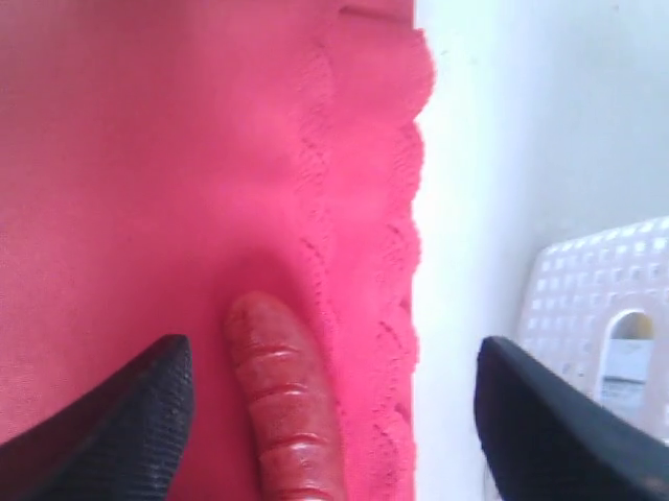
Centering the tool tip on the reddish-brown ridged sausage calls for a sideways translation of 1.9 cm left.
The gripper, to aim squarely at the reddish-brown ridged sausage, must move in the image down.
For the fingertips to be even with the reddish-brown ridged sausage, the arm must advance 3.3 cm.
